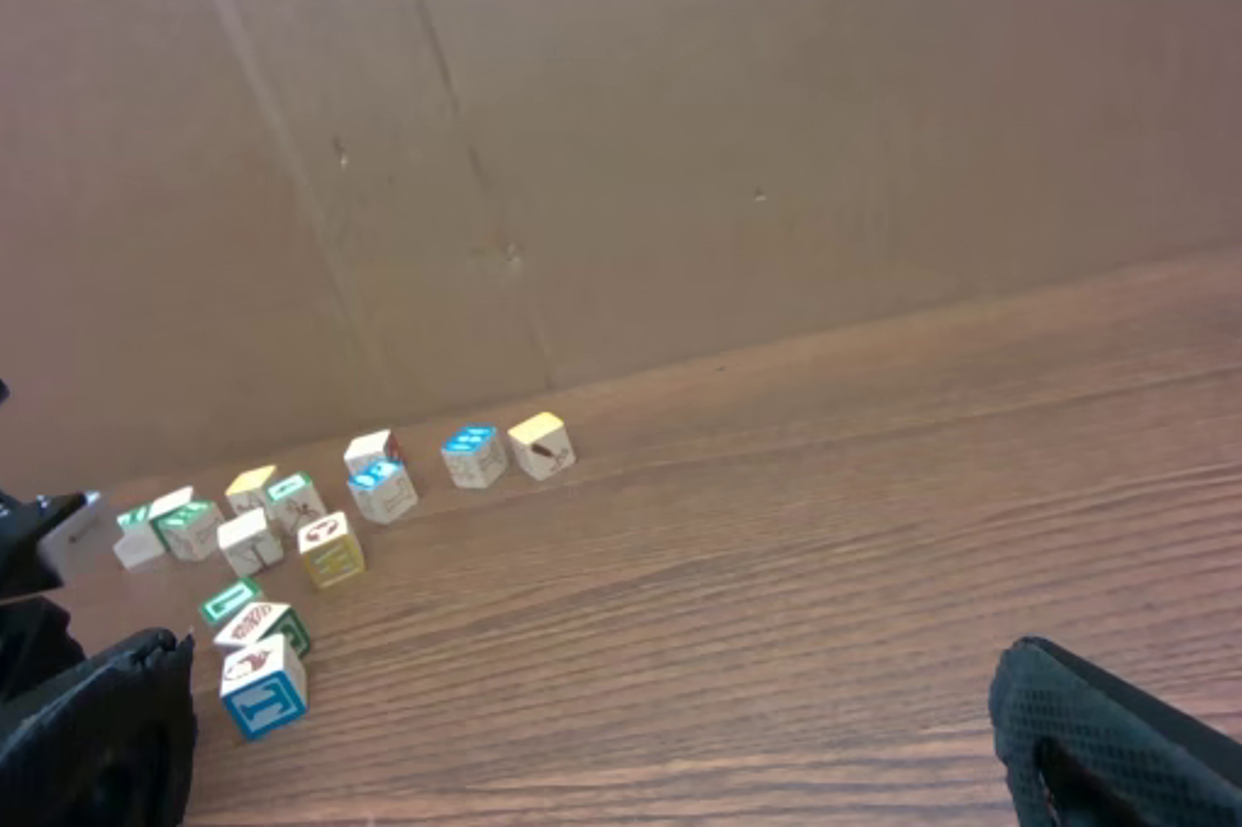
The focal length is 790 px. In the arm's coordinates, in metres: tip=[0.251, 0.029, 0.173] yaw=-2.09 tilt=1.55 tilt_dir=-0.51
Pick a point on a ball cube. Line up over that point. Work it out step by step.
Ball cube: at (262, 669)
Where the gripper would land: below the image
Error right in the image ≈ -0.222 m
Error up in the image ≈ 0.206 m
Image right, in the arm's axes = (cos(yaw), sin(yaw)) = (cos(-2.09), sin(-2.09)) = (-0.496, -0.868)
Image up, in the arm's axes = (-sin(yaw), cos(yaw)) = (0.868, -0.496)
Move = error right × image right + error up × image up = -0.222 × (-0.496, -0.868) + 0.206 × (0.868, -0.496) = (0.289, 0.091) m
Target = tip + move = (0.251, 0.029) + (0.289, 0.091) = (0.540, 0.120) m
Length of the move = √(0.289² + 0.091²) = 0.303 m
Lined up before the move (within 0.02 m)? 0.303 ≥ 0.02, so no
